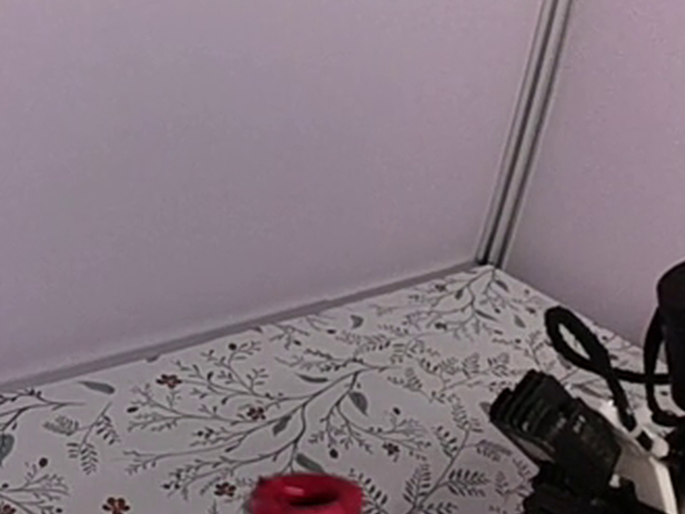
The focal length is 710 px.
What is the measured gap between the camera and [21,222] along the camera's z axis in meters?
0.471

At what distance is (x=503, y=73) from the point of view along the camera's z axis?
0.825 meters

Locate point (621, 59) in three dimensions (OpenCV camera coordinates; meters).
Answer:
(0.339, -0.239, 0.791)

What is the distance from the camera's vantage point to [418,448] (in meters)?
0.529

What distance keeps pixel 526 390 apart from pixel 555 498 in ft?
0.245

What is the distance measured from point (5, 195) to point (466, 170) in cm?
55.7

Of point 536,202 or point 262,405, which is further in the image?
point 536,202

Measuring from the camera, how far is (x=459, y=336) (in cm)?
70.9

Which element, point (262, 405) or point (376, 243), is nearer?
point (262, 405)

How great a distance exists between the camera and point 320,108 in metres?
0.635

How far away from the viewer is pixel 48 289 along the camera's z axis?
50.9cm

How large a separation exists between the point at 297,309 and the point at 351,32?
27.1cm

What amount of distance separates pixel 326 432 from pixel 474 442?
122mm

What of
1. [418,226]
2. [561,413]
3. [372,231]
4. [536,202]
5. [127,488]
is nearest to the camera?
[561,413]

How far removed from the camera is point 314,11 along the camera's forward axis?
58.0cm

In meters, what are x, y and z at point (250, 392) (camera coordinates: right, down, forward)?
(-0.073, 0.108, 0.551)

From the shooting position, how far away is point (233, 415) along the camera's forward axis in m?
0.519

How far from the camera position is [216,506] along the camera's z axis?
0.431 metres

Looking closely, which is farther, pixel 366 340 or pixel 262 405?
pixel 366 340

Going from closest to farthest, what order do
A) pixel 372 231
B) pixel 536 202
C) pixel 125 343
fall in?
pixel 125 343
pixel 372 231
pixel 536 202

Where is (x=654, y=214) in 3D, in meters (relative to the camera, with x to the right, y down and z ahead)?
(0.375, -0.052, 0.795)

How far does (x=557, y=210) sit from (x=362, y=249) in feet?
0.946

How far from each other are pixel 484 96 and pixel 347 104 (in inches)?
9.04
